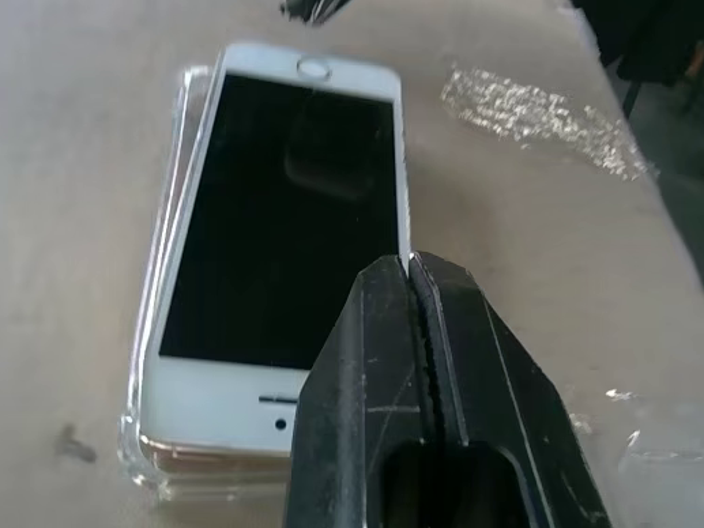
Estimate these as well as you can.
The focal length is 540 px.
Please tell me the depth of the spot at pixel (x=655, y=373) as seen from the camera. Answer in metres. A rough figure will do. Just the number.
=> 0.15
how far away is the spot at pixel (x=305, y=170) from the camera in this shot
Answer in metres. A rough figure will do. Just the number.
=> 0.14
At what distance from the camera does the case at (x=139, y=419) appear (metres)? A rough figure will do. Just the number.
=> 0.10
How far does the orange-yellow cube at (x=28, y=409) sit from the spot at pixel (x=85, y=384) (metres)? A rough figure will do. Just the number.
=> Not in view.
